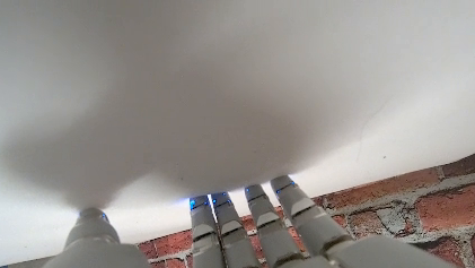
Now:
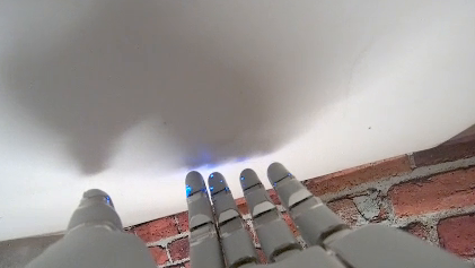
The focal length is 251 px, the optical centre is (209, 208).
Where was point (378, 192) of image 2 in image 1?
[404, 205]
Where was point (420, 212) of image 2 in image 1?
[451, 225]
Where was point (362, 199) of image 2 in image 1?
[387, 212]
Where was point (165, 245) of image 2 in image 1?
[183, 258]
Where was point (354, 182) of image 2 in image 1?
[377, 194]
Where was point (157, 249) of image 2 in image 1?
[176, 261]
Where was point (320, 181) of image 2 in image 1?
[341, 193]
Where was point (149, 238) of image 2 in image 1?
[168, 250]
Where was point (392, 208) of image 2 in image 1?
[419, 221]
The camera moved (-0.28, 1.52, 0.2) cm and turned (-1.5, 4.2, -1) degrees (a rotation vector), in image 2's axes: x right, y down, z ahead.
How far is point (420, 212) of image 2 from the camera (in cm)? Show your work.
Match in image 1: (451, 225)
Lens distortion: small
Corrected for the turn = (451, 225) rotated by (1.5, -4.2, 1) degrees = (417, 221)
Parallax in y = 221 - 212 = 9 px, too small to triangulate
Estimated depth ≈ 41.3 cm
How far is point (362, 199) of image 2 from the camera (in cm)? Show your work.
Match in image 1: (387, 212)
Lens distortion: small
Corrected for the turn = (387, 212) rotated by (1.5, -4.2, 1) degrees = (361, 208)
Parallax in y = 208 - 199 = 9 px, too small to triangulate
Estimated depth ≈ 46.6 cm
